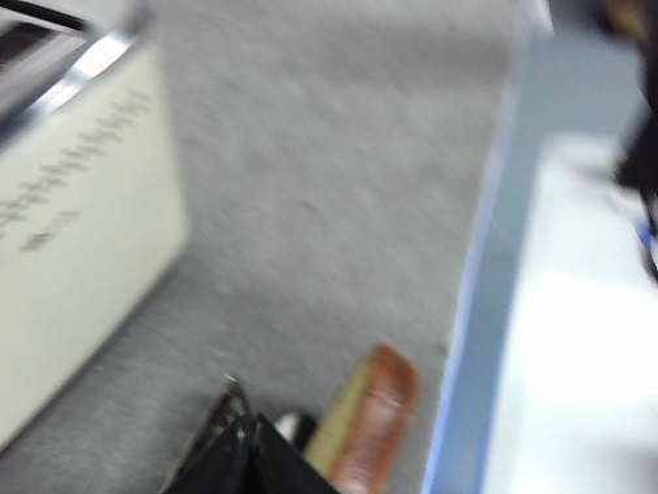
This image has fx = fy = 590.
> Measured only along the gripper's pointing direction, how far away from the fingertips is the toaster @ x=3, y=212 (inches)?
6.3 inches.
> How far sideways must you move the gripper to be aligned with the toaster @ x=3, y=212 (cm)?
11.1 centimeters to the left.
